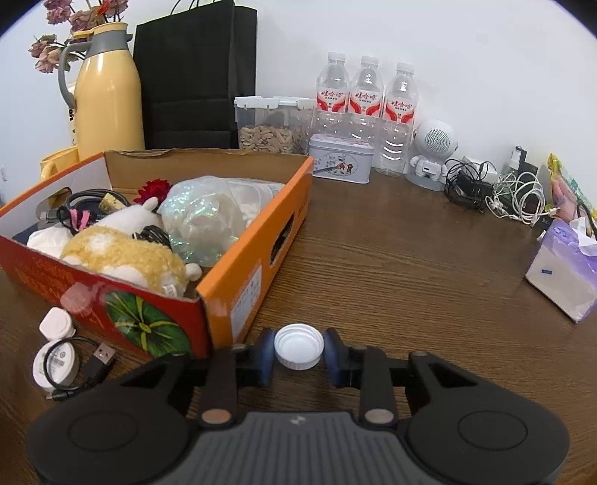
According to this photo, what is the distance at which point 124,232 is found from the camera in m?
0.179

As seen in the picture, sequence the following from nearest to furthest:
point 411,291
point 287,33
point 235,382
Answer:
1. point 235,382
2. point 411,291
3. point 287,33

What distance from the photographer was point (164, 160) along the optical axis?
0.310 m

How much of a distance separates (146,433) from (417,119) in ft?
1.905

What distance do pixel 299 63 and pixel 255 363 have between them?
554 mm

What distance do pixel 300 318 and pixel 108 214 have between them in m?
0.235

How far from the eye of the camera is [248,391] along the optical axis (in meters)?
0.143

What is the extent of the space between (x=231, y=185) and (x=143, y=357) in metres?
0.155

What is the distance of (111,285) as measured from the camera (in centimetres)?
10.7

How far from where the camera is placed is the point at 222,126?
0.433 m

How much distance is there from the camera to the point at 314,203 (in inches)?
13.60

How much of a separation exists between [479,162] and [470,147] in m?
0.049

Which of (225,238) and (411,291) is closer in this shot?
(225,238)

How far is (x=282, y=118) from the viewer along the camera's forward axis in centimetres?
38.7

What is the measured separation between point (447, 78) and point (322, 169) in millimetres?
325

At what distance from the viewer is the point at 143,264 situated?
145mm

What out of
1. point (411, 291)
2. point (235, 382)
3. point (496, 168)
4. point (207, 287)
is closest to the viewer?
point (235, 382)

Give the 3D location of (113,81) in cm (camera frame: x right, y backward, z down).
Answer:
(-31.0, -30.4, -31.4)

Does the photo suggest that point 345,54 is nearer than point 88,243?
No

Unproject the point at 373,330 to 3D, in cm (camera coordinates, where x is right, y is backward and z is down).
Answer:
(5.1, -18.6, 4.2)

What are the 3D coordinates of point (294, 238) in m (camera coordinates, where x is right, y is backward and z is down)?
(-0.004, -0.275, -0.031)

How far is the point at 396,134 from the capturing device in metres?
0.434

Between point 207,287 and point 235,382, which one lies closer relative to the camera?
point 235,382
